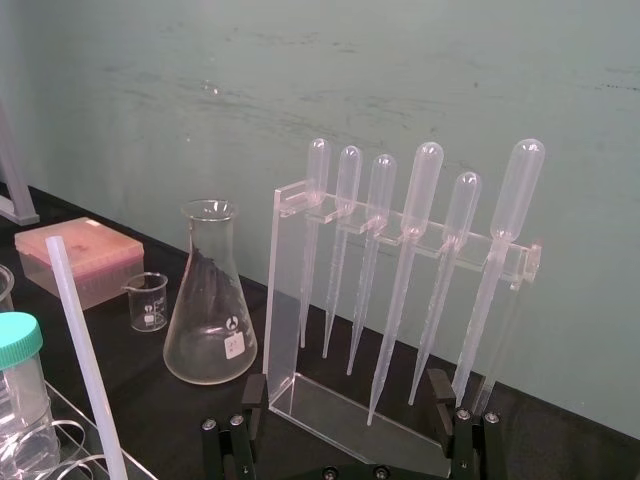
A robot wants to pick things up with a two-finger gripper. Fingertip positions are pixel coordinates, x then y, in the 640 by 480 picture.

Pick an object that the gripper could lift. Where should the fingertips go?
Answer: [[120, 304], [176, 304]]

